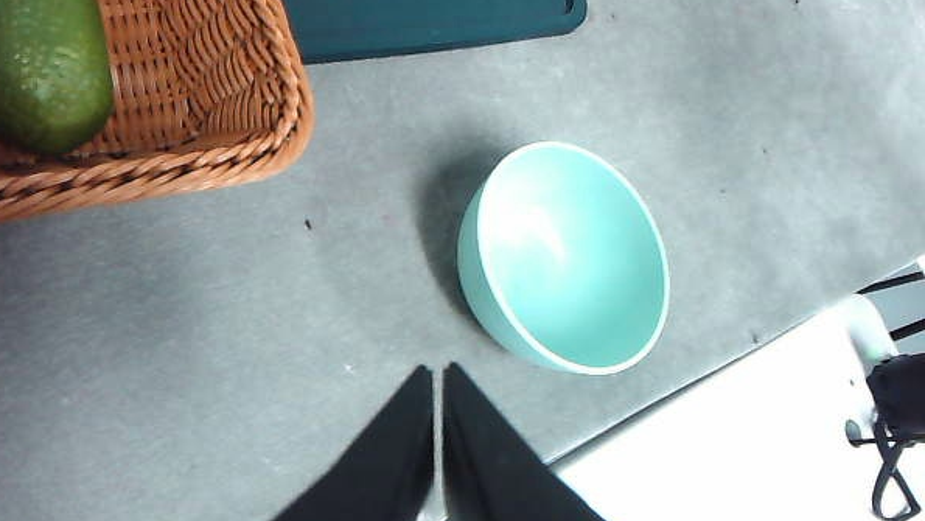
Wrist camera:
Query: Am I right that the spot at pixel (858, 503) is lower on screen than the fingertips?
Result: yes
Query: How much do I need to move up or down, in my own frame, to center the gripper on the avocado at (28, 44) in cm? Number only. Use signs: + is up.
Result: 4.0
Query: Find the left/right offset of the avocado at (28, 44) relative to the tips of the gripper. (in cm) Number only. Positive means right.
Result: -14.3
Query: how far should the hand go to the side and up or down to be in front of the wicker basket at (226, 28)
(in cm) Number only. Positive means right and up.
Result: (-9.6, 3.9)
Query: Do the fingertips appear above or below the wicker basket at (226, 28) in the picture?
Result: below
